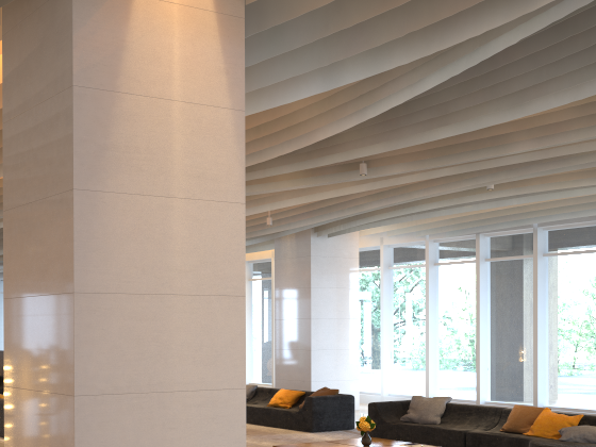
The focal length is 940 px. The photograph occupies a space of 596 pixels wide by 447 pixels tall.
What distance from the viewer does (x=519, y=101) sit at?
8.45 metres

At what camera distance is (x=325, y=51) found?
23.5 ft

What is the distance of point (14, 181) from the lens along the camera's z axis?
21.4 ft

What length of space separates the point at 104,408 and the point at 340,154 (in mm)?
5558

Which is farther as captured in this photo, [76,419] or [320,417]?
[320,417]

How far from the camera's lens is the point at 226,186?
6352 millimetres

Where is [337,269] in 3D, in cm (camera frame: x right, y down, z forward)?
(81, 94, 1926)

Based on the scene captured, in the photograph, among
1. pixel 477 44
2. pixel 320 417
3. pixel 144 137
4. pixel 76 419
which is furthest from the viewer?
pixel 320 417

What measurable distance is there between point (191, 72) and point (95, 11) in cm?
73

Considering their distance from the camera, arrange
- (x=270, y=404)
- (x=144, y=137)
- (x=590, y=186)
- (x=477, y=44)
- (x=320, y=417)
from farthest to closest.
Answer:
1. (x=270, y=404)
2. (x=320, y=417)
3. (x=590, y=186)
4. (x=477, y=44)
5. (x=144, y=137)

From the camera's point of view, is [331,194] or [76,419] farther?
[331,194]

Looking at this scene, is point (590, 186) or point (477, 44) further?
point (590, 186)

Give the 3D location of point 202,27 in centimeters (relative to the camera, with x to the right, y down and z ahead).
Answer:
(-63, -128, 637)

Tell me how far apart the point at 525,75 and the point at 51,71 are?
13.5 ft

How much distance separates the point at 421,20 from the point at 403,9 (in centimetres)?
22

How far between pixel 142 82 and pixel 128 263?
115 centimetres

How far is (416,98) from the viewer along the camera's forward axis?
9.23m

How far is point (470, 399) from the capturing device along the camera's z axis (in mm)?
18759

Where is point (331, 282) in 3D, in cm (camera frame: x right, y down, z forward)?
(67, 119, 1912)

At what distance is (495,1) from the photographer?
6097mm

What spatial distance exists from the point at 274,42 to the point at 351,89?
1.50 metres

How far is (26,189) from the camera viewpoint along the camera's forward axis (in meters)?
6.33

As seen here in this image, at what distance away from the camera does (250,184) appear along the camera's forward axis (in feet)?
41.8
